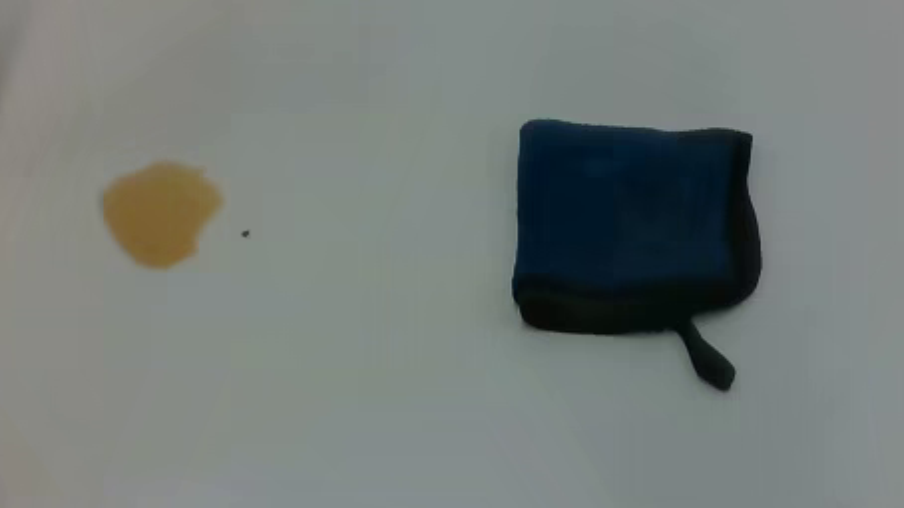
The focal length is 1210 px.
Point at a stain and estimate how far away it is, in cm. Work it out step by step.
Location: (160, 216)
Edges: (116, 242), (209, 180)
Span in the image = √((209 − 116)² + (242 − 180)²) = 112 px
True span ≈ 5.6 cm
Distance = focal length × true span / span in the image = 1210 × 5.6 / 112 = 60.5 cm
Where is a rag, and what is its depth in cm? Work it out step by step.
Location: (632, 228)
Edges: (517, 249), (761, 262)
Span in the image = √((761 − 517)² + (262 − 249)²) = 244 px
True span ≈ 11.5 cm
Distance = focal length × true span / span in the image = 1210 × 11.5 / 244 = 57.0 cm
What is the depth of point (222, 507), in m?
0.53
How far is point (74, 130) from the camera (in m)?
0.65
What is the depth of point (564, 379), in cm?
54.8
